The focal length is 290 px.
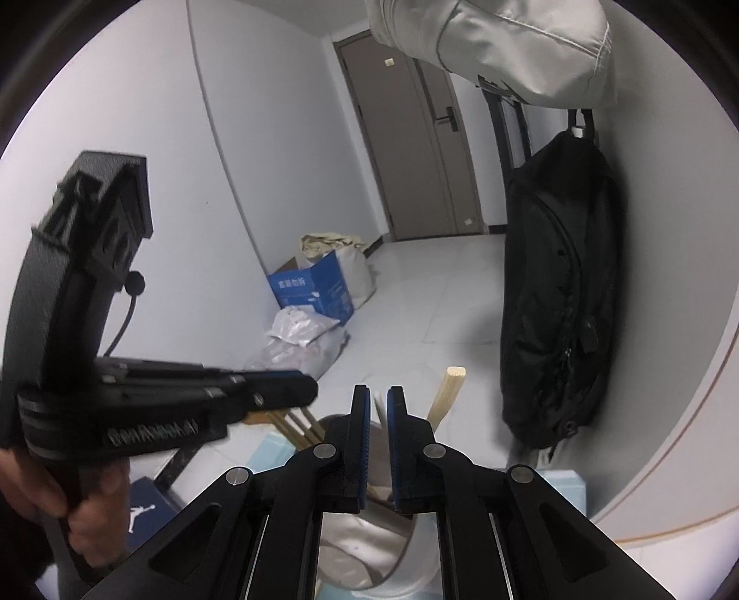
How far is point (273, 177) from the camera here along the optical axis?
4.509ft

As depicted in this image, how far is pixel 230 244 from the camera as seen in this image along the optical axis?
3.787 ft

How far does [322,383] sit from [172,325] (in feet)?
2.207

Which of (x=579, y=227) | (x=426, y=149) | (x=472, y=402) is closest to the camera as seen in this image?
(x=579, y=227)

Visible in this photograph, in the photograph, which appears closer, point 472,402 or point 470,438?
point 470,438

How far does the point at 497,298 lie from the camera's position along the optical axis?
135.5 centimetres

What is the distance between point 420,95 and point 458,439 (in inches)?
91.89

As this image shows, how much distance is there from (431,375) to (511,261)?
732mm

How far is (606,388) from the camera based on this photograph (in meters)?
0.296

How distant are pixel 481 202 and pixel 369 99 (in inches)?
51.46

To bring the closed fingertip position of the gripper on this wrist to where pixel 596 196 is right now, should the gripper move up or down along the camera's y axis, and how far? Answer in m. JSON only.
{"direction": "up", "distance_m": 0.161}

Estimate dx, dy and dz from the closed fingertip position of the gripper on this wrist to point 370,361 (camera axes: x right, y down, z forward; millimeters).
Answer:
(-33, 144, 1083)

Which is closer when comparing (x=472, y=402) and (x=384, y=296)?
(x=472, y=402)

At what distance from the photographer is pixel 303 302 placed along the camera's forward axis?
1366mm

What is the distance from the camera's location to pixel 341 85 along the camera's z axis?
5.921 ft

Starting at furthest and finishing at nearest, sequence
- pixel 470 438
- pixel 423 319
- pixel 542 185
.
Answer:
pixel 423 319 → pixel 470 438 → pixel 542 185

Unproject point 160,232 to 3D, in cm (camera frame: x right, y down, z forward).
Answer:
(-84.5, -33.9, 82.9)

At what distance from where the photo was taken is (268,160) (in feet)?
4.331

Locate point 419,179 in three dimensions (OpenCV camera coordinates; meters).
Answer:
(0.346, -1.180, 2.185)

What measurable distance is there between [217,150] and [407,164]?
62.79 inches

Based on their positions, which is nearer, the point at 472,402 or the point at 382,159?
the point at 472,402

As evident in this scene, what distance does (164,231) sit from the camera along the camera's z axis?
84.6 cm

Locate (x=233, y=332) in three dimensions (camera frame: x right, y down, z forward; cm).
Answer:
(-66.1, 6.0, 118.5)

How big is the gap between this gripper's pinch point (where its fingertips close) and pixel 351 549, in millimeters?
228

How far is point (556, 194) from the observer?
0.229 meters

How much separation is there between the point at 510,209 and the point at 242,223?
1.244 metres

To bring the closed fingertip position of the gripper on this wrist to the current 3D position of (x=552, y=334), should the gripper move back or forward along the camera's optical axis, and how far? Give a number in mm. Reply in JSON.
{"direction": "forward", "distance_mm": 138}
